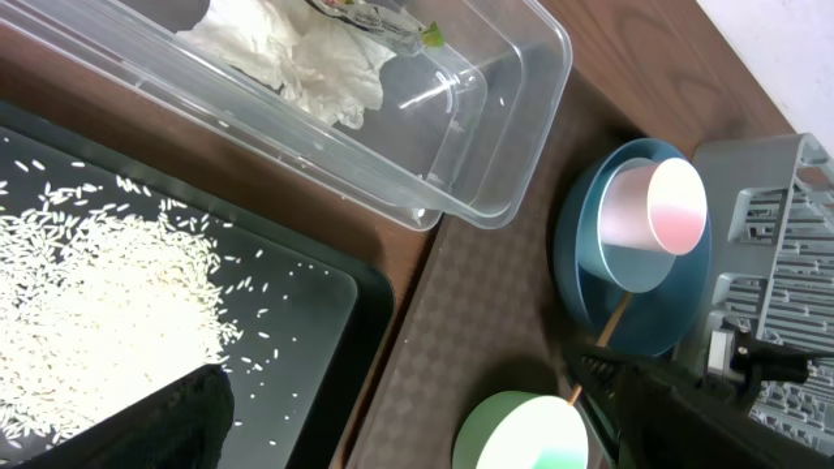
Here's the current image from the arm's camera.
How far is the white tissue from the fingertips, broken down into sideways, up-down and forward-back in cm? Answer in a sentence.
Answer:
The move is 6.9 cm to the left, 6.2 cm up and 18.9 cm forward.
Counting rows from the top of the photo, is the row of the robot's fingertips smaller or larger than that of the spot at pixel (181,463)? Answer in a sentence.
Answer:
The row number is smaller for the robot's fingertips.
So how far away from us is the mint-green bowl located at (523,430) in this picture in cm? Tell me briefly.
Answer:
About 37.3 cm from the camera.
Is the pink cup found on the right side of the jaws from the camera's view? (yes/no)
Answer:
yes
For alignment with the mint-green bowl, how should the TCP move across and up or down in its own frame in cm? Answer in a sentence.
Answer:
Move the gripper 9.2 cm to the right and 24.7 cm down.
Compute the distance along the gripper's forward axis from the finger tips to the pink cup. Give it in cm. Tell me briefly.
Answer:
22.3 cm from the fingertips.
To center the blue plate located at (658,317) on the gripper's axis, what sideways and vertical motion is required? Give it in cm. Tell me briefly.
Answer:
Go 24.0 cm to the right and 18.8 cm down.
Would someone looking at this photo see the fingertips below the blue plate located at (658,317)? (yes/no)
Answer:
Yes.
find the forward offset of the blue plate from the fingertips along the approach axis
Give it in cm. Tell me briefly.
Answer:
Approx. 27.4 cm.
